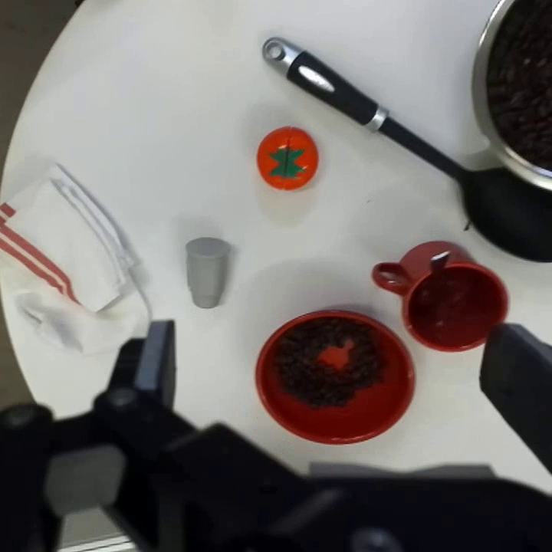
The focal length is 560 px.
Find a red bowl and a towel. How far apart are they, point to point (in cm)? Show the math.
Red bowl: at (345, 424), depth ≈ 60.1 cm
Towel: at (48, 234), depth ≈ 60.1 cm
Offset in the image plane ≈ 37.6 cm
Depth offset = 60.1 − 60.1 = 0.0 cm
Distance = √(offset in the image plane² + depth offset²) = √(37.6² + 0.0²) = 37.6 cm
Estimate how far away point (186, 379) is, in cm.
68.7
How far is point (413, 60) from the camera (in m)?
0.520
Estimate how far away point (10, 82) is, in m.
1.351
